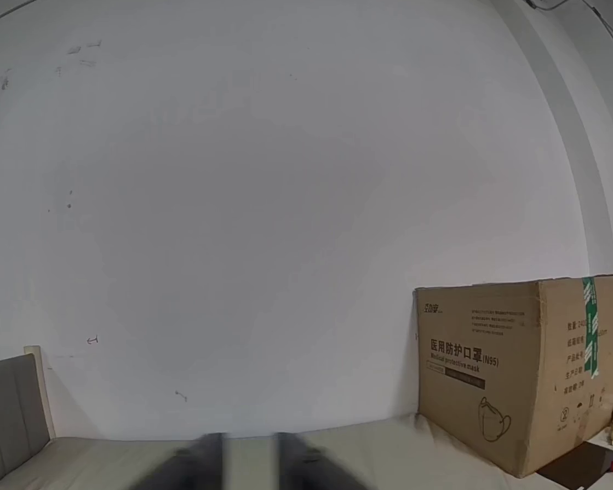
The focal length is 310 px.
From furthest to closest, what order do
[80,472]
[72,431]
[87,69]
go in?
[87,69], [72,431], [80,472]

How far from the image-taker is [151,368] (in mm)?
958

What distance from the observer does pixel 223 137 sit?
1.169m

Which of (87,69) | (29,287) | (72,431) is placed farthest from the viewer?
(87,69)

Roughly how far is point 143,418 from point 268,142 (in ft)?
3.862

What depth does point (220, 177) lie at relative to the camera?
113.7 centimetres

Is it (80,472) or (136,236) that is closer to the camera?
(80,472)

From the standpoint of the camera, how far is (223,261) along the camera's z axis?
1082 millimetres

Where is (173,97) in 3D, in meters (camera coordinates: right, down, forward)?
(-0.528, -0.654, 1.166)

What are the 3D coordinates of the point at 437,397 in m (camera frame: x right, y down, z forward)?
(0.506, 0.528, 0.994)

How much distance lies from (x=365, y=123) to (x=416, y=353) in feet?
3.196

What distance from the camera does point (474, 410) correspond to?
0.780 m

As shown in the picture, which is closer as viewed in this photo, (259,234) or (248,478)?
(248,478)

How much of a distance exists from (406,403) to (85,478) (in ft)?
3.924

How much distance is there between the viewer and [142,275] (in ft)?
3.332

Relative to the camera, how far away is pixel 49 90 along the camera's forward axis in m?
1.072

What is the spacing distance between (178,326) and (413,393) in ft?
3.185

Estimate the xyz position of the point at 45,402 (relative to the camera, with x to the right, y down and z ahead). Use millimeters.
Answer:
(-1018, 589, 805)

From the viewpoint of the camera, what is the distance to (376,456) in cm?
77.1

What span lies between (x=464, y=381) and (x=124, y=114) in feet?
5.361

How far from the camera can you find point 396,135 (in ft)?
4.314

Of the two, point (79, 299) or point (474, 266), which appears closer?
point (79, 299)

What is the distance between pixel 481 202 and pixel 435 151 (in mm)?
318
